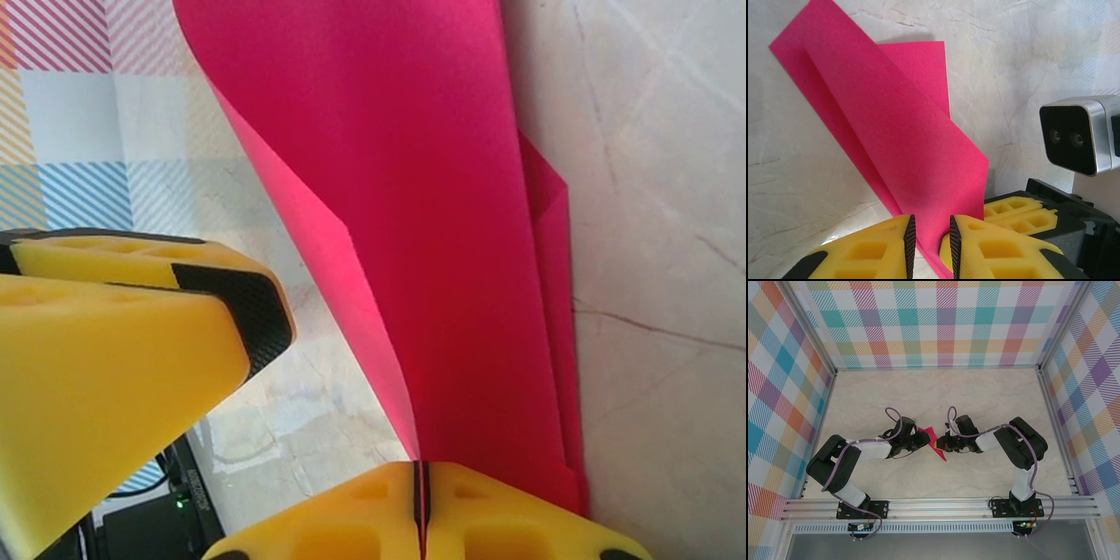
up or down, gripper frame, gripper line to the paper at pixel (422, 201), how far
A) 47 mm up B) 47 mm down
A) 47 mm up

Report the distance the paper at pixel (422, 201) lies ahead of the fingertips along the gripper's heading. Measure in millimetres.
13 mm

